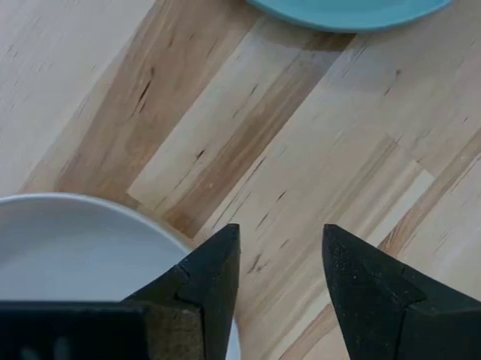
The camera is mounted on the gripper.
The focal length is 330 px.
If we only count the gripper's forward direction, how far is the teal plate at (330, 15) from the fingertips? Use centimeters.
I'd say 8.0 centimeters.
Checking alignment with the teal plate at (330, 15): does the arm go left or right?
right
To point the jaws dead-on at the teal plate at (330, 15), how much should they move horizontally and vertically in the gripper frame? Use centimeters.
It's 2.6 centimeters right and 7.9 centimeters up in the gripper's frame.
